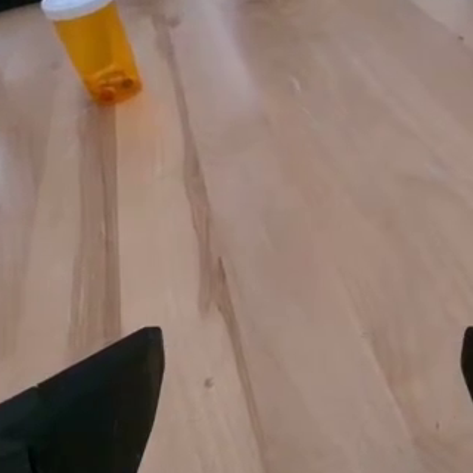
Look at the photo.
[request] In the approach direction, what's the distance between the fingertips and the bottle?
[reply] 22.4 cm
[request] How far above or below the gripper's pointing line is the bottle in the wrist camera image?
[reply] up 9.4 cm
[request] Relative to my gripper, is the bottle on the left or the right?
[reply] left
